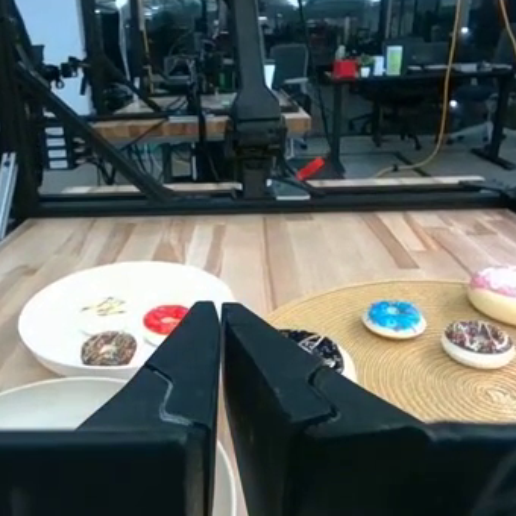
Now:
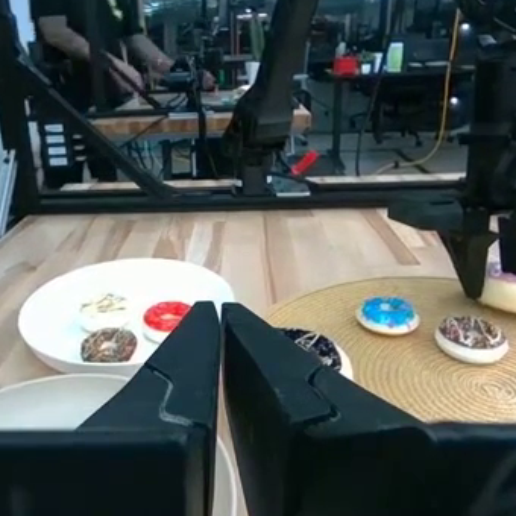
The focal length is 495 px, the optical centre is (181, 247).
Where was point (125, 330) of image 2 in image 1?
[124, 333]
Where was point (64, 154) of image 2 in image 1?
[64, 156]
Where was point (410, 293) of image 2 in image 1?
[417, 297]
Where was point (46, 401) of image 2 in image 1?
[47, 405]
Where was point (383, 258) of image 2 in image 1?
[383, 262]
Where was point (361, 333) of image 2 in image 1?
[367, 336]
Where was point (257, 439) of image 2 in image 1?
on the gripper
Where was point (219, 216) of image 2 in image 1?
[219, 219]
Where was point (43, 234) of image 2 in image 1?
[42, 237]
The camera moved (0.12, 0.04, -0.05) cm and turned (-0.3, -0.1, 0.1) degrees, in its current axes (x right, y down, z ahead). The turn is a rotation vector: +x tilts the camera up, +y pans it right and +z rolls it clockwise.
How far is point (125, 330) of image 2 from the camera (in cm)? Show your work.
Same point in image 1: (124, 333)
Lens distortion: small
Without the rotation = (124, 333) rotated by (0.3, 0.1, -0.1) degrees = (125, 330)
Disparity in x = 125 − 125 = 0 px, too small to triangulate
Estimated depth ≈ 41.8 cm
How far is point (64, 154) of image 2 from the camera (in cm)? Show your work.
Same point in image 1: (64, 156)
Lens distortion: small
Without the rotation = (64, 156) rotated by (0.3, 0.1, -0.1) degrees = (65, 154)
Disparity in x = 65 − 64 = 1 px, too small to triangulate
Estimated depth ≈ 91.8 cm
